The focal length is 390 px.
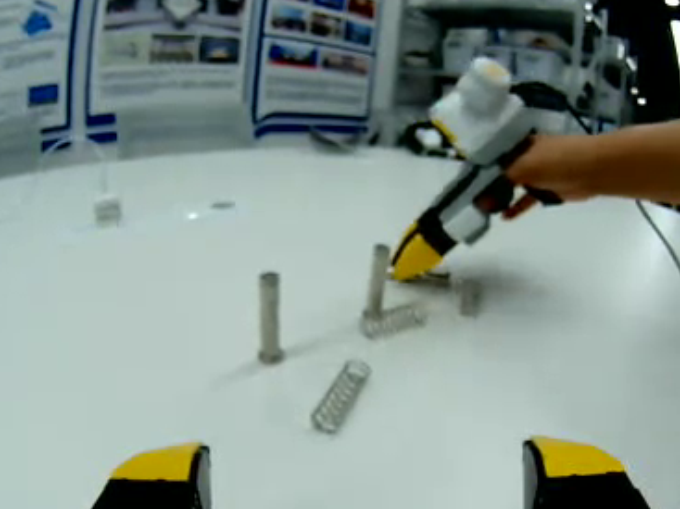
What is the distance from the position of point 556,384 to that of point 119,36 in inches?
87.89

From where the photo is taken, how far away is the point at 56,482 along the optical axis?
0.12m

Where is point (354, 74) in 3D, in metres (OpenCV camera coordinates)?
(0.094, -1.271, 2.577)

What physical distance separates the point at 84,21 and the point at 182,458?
2.21 meters

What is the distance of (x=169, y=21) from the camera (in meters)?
1.71

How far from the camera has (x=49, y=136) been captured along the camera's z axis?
5.042ft

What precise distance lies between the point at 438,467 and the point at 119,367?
19.5 centimetres

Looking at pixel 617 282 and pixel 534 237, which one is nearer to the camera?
pixel 617 282

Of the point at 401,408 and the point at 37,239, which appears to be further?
the point at 37,239

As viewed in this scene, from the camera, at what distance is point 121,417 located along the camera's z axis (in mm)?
175

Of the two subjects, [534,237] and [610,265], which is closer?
[610,265]

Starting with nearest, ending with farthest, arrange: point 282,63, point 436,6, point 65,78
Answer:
1. point 65,78
2. point 282,63
3. point 436,6

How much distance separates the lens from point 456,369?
0.24m

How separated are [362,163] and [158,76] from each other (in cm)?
150.1

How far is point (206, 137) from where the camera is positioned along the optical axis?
3.502 feet

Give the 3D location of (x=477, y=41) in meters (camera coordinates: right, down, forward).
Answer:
(0.944, -1.509, 2.356)

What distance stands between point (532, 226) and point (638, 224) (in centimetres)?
46.2

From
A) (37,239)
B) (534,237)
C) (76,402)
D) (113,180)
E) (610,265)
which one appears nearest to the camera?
(76,402)

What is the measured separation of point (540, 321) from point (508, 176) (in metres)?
0.13

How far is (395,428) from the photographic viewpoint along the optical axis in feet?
0.63

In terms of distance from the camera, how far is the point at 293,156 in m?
1.06

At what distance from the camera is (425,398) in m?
0.22

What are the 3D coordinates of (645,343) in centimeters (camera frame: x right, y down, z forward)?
(28.2, 8.1, 27.6)
